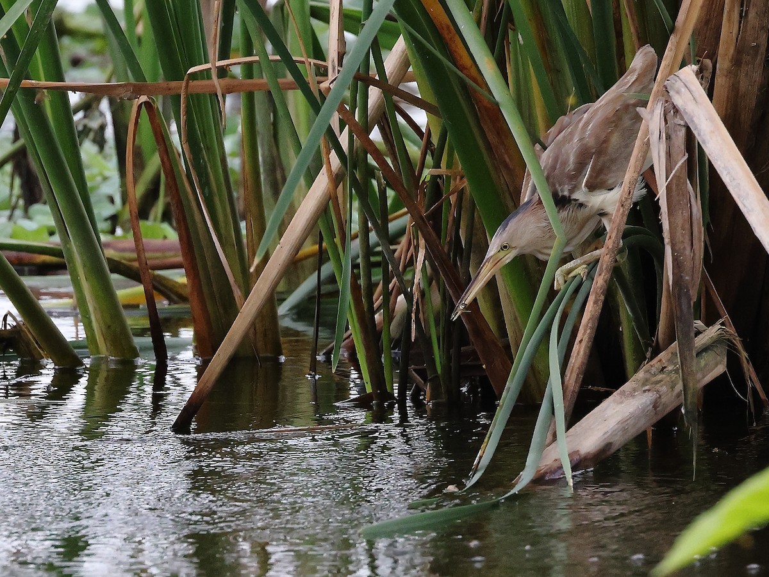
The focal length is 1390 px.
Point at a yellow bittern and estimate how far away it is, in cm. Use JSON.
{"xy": [573, 174], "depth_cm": 143.0}
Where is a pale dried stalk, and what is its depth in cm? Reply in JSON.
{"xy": [284, 250], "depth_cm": 151.9}
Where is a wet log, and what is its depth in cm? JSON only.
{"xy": [636, 405], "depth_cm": 131.1}
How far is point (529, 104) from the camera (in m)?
1.617
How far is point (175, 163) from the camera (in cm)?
186.7
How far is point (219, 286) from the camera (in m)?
2.024
